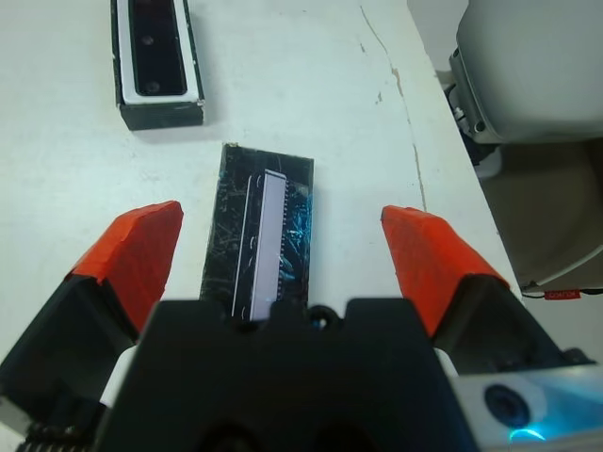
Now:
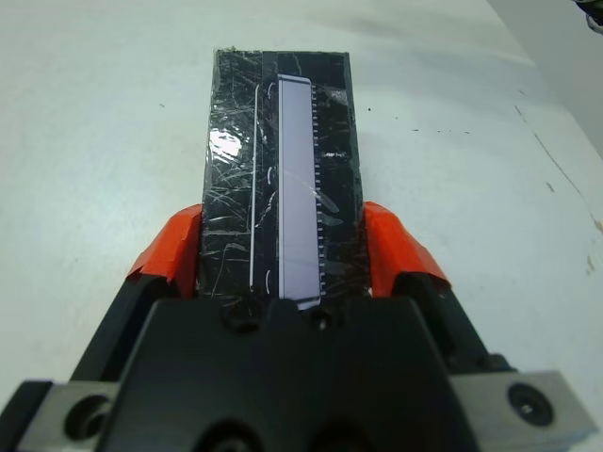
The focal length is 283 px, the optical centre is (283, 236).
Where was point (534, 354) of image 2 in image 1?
[326, 151]
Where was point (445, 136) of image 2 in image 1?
[285, 16]
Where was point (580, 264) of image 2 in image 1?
[372, 97]
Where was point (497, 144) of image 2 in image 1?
[326, 18]
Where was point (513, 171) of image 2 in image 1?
[336, 39]
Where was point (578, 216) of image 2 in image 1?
[380, 65]
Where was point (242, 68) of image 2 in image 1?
moved
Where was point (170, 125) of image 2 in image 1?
[64, 38]
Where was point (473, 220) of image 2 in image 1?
[298, 78]
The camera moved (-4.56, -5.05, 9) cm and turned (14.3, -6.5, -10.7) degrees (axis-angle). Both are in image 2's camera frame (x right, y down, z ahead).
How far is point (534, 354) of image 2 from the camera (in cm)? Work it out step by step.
Match in image 1: (326, 151)
Lens distortion: small
Corrected for the turn = (326, 151) rotated by (-14.3, 6.5, 10.7) degrees = (366, 235)
Shift in x = 366 - 534 = -168 px
Pixels from centre = 366 - 283 = 83 px
Depth = (focal length * move right - pixels from centre * move ahead) / shift = (283 * (-4.56) - 83 * 9) / (-168) = (-1290.48 - 747) / (-168) = -2037.48 / (-168) = 12.1 cm
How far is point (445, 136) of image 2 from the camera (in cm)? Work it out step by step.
Match in image 1: (285, 16)
Lens distortion: small
Corrected for the turn = (285, 16) rotated by (-14.3, 6.5, 10.7) degrees = (344, 116)
Shift in x = 344 - 445 = -101 px
Pixels from centre = 344 - 283 = 61 px
Depth = (focal length * move right - pixels from centre * move ahead) / shift = (283 * (-4.56) - 61 * 9) / (-101) = (-1290.48 - 549) / (-101) = -1839.48 / (-101) = 18.2 cm
